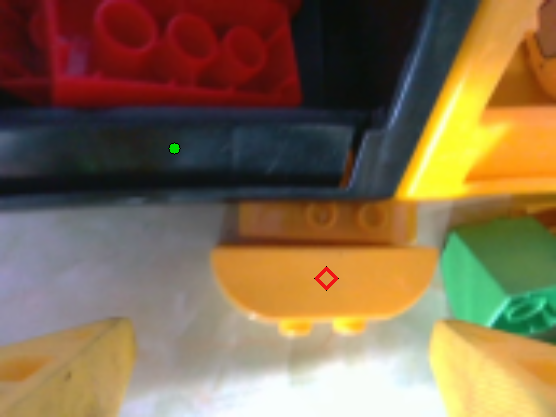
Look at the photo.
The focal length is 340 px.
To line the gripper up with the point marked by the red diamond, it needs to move 0.5 inches to the right.
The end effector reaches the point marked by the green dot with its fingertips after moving 1.0 inches to the left, 1.8 inches up and 0.3 inches forward.
